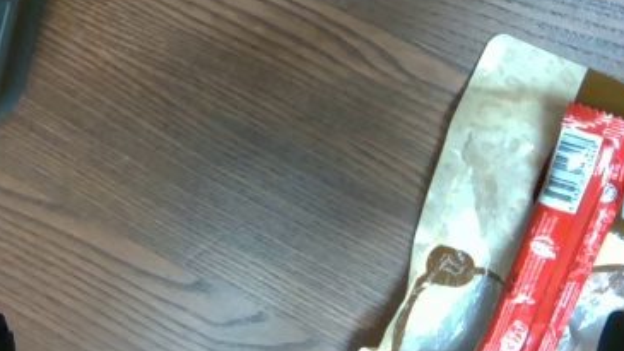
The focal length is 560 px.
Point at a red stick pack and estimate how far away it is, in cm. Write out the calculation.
Location: (602, 151)
Opposite edges: (516, 260), (582, 288)
Span in pixels = sqrt((582 - 516)^2 + (288 - 260)^2) = 72 px
Physical span: about 2.8 cm
Depth = focal length * physical span / span in pixels = 560 * 2.8 / 72 = 21.8 cm
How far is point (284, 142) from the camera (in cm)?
28.2
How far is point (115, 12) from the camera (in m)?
0.284
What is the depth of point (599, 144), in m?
0.216
